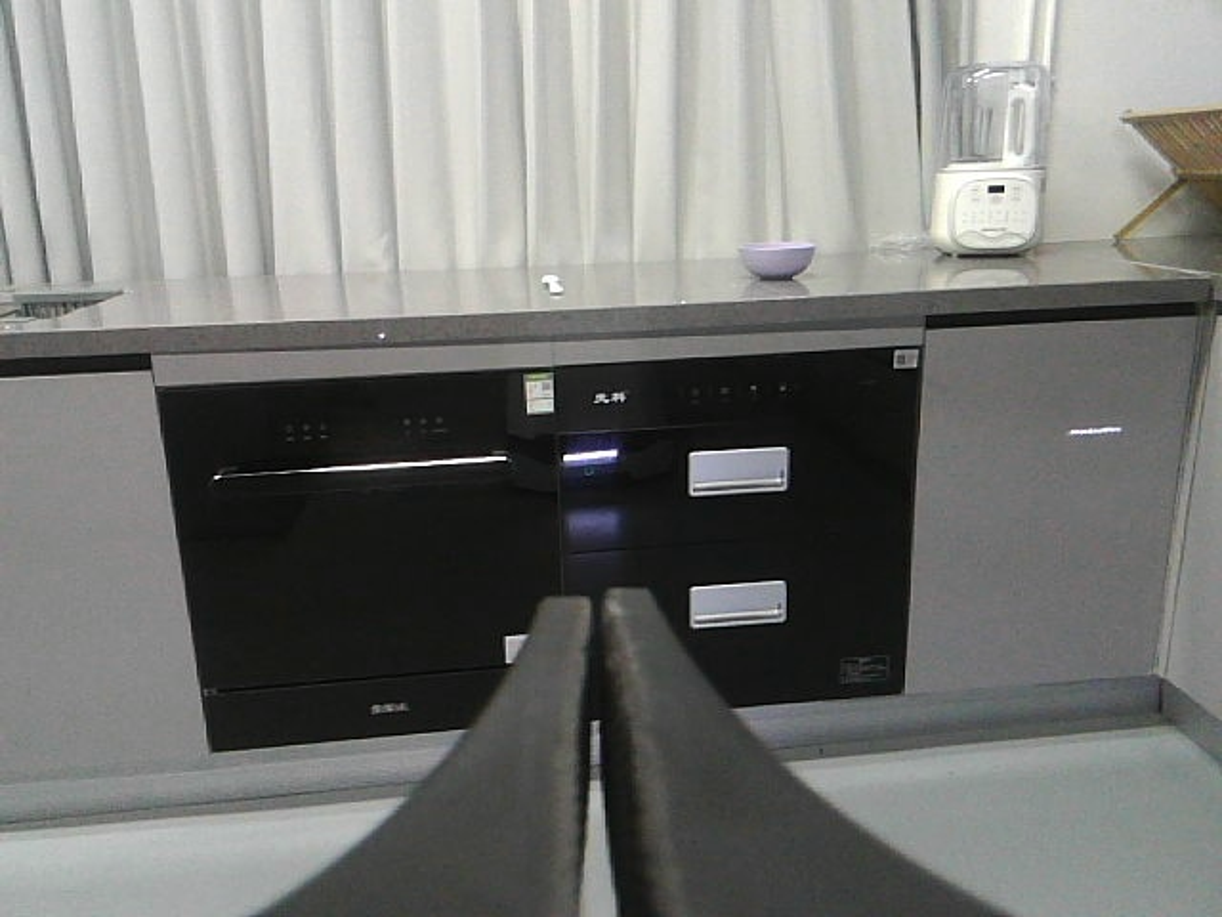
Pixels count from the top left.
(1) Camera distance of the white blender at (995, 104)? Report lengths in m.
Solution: The range from the camera to the white blender at (995, 104) is 1.837 meters.
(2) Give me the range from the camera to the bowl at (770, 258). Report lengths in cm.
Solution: The camera sees the bowl at (770, 258) at a depth of 160.5 centimeters.
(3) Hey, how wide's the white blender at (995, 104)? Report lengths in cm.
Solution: The width of the white blender at (995, 104) is 21.6 centimeters.
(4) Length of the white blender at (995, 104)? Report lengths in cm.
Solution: From one end to the other, the white blender at (995, 104) is roughly 36.3 centimeters.
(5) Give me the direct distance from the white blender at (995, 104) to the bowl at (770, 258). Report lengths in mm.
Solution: The vector from the white blender at (995, 104) to the bowl at (770, 258) has a length of 627 millimeters.
